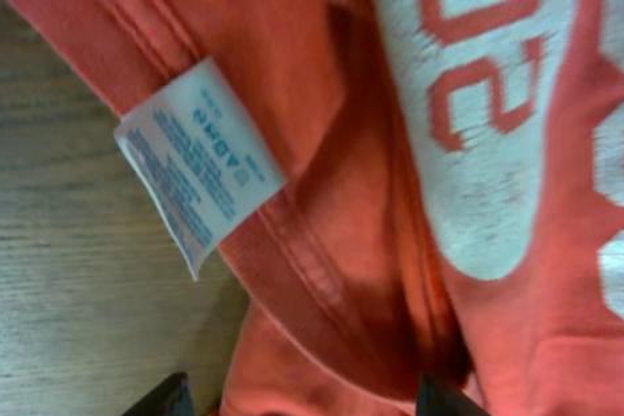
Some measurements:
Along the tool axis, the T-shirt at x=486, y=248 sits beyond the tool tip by 2.1 centimeters.
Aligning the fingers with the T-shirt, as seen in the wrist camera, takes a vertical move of 2.5 centimeters up.
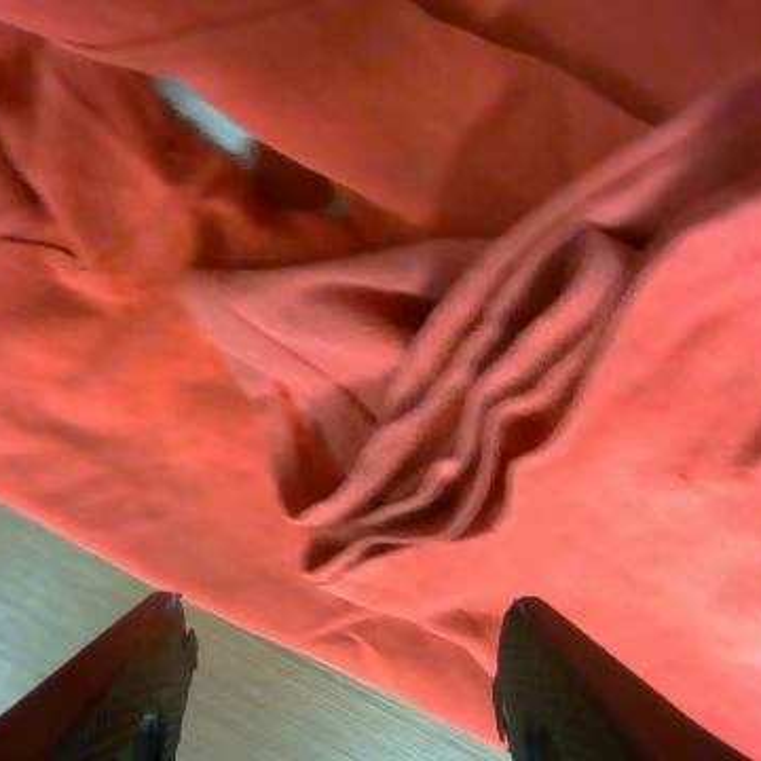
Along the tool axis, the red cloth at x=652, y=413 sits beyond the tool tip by 4.2 centimeters.
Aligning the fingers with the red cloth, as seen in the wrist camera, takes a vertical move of 1.2 centimeters up.
